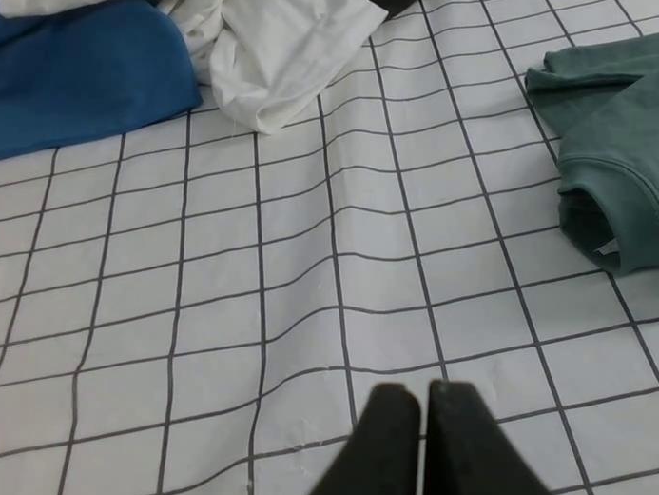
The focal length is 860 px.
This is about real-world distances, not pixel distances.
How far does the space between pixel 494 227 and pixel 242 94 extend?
8.67 inches

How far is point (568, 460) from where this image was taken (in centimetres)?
36.9

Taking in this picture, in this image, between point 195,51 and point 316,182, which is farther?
point 195,51

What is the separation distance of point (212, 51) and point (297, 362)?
29.8cm

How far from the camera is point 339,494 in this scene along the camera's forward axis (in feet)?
0.28

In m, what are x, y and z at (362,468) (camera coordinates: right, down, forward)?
(0.004, 0.023, 0.090)

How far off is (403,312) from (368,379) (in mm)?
49

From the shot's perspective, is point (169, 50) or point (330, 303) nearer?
point (330, 303)

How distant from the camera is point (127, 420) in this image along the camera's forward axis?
439 mm

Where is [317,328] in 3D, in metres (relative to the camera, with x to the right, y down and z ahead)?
(-0.006, 0.041, 0.438)

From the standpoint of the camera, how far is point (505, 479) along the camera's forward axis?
8.8cm

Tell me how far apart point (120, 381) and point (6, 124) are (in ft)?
0.98

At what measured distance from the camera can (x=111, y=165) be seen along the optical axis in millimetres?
612

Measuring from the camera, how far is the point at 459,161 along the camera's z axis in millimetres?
533

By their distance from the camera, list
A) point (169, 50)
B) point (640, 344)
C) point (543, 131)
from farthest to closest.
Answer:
1. point (169, 50)
2. point (543, 131)
3. point (640, 344)

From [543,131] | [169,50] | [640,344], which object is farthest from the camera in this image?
[169,50]

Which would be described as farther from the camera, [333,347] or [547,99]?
[547,99]

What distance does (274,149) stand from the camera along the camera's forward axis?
586 millimetres

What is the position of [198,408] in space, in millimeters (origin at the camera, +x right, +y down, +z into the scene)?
(-64, 80, 435)

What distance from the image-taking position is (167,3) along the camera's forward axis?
0.64 m

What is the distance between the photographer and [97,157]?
2.038ft

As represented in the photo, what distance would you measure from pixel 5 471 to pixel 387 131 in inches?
11.88
